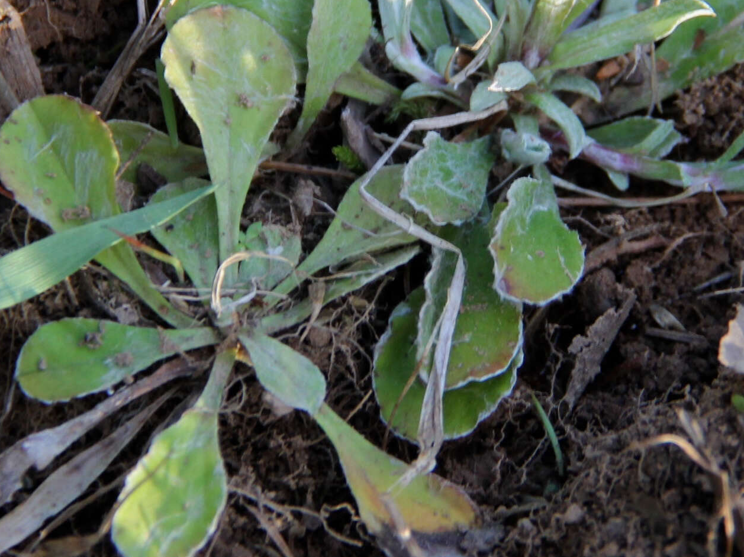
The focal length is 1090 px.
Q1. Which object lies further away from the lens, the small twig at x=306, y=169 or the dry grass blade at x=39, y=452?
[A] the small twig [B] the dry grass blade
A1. A

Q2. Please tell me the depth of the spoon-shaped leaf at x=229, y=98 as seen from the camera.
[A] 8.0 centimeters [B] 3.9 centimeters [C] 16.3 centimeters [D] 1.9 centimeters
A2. C

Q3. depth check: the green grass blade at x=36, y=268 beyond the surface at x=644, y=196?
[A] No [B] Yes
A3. A

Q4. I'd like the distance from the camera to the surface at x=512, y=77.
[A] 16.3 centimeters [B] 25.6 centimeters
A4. A

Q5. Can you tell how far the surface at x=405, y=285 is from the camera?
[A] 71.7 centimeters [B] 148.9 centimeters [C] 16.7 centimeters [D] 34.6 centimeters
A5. C

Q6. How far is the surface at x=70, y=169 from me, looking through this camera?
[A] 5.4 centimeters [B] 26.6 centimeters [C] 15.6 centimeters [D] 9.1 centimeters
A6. C

